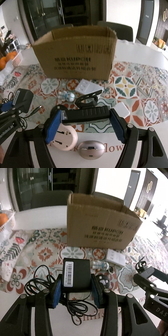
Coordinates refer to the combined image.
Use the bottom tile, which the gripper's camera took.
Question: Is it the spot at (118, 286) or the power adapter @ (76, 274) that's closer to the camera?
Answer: power adapter @ (76, 274)

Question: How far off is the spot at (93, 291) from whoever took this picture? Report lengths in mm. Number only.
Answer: 88

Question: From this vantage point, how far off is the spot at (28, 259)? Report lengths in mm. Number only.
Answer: 221

